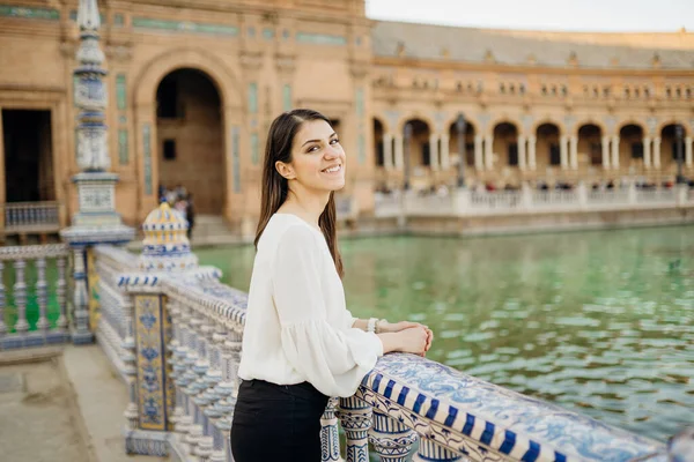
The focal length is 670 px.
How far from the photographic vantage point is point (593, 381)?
18.2ft

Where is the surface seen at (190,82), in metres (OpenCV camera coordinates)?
(-6.76, -6.41, 28.98)

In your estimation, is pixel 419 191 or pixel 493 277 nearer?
pixel 493 277

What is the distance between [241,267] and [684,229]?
1713 centimetres

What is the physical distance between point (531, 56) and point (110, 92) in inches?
1205

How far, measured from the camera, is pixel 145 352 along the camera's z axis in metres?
3.82

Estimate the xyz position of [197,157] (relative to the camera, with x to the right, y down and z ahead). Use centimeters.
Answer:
(-648, -318, 2908)

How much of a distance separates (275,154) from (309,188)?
0.49ft

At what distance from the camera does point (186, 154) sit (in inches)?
1138

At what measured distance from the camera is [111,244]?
22.3 ft

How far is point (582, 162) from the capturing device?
46125 millimetres

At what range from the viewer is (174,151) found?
94.4ft

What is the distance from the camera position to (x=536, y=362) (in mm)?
6238

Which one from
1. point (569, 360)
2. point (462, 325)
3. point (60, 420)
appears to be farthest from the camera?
point (462, 325)

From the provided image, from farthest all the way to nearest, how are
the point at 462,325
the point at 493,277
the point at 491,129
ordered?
the point at 491,129, the point at 493,277, the point at 462,325

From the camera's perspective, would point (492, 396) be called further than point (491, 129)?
No

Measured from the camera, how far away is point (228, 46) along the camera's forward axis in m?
25.2

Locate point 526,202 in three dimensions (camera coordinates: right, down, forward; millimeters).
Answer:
(6838, -1077, 25562)

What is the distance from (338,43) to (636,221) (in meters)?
14.0

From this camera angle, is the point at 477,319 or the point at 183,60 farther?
the point at 183,60

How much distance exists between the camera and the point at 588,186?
4256 cm

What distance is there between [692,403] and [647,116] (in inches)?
1770

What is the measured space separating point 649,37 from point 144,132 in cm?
4236
